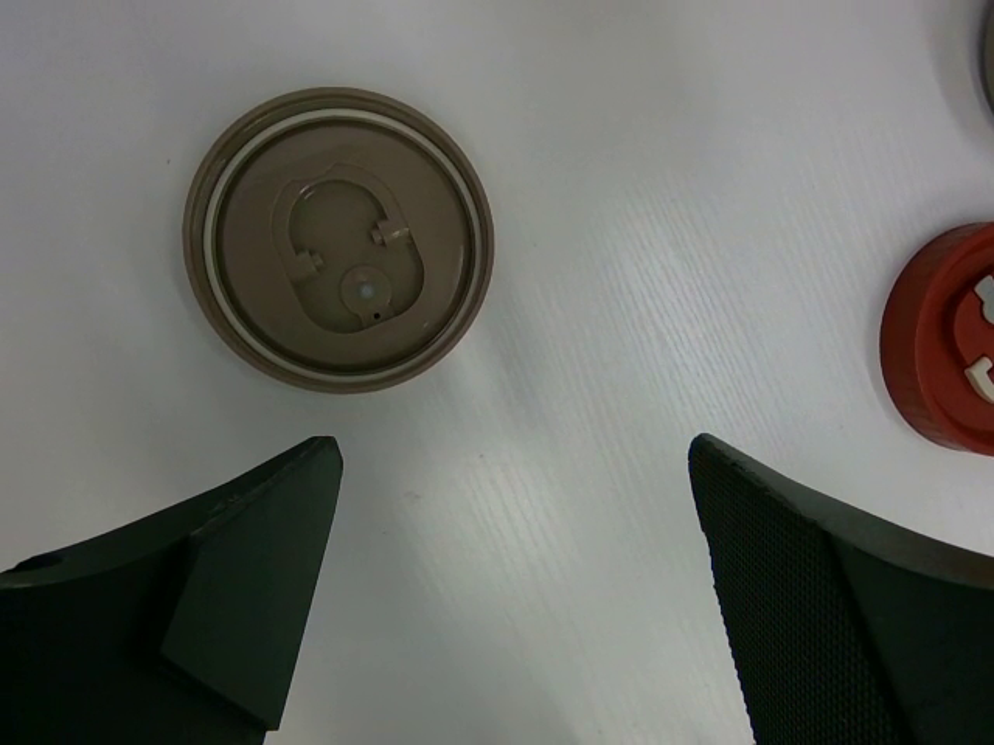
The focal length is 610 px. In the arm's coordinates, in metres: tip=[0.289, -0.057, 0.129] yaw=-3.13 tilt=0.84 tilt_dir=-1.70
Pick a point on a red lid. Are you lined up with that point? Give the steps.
Red lid: at (937, 332)
Spot straight below the gripper: (470, 408)
Error right in the image ≈ 0.219 m
Error up in the image ≈ 0.032 m
Image right, in the arm's axes = (cos(yaw), sin(yaw)) = (cos(-3.13), sin(-3.13)) = (-1.000, -0.012)
Image up, in the arm's axes = (-sin(yaw), cos(yaw)) = (0.012, -1.000)
Move = error right × image right + error up × image up = 0.219 × (-1.000, -0.012) + 0.032 × (0.012, -1.000) = (-0.219, -0.035) m
New position = tip + move = (0.289, -0.057) + (-0.219, -0.035) = (0.070, -0.092) m
Length of the move = √((-0.219)² + (-0.035)²) = 0.222 m
Lined up (within 0.02 m)? 0.222 ≥ 0.02, so no
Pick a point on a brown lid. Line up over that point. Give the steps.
Brown lid: at (339, 225)
Spot straight below the gripper: (470, 408)
Error right in the image ≈ -0.053 m
Error up in the image ≈ 0.076 m
Image right, in the arm's axes = (cos(yaw), sin(yaw)) = (cos(-3.13), sin(-3.13)) = (-1.000, -0.012)
Image up, in the arm's axes = (-sin(yaw), cos(yaw)) = (0.012, -1.000)
Move = error right × image right + error up × image up = -0.053 × (-1.000, -0.012) + 0.076 × (0.012, -1.000) = (0.054, -0.075) m
New position = tip + move = (0.289, -0.057) + (0.054, -0.075) = (0.343, -0.132) m
Length of the move = √(0.054² + (-0.075)²) = 0.092 m
Lined up already (within 0.02 m)? 0.092 ≥ 0.02, so no
